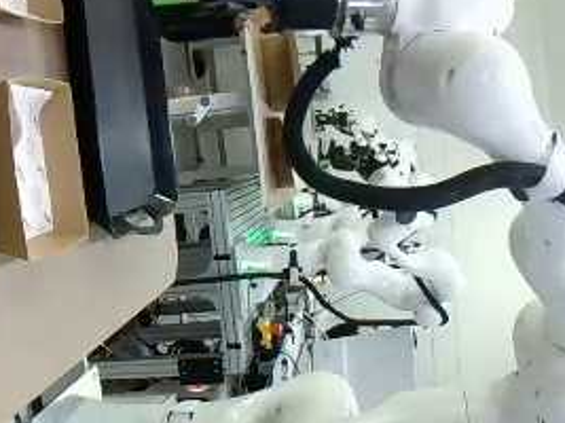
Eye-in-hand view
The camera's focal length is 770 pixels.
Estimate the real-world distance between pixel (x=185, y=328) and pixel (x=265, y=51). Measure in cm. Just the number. 99.9
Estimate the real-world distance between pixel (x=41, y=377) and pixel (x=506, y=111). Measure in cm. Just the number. 45.5
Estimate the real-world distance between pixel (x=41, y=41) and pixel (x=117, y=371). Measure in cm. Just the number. 200.4
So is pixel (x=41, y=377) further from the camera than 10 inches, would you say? Yes
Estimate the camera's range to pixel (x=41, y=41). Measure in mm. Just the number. 688
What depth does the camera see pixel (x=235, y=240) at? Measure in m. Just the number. 2.628
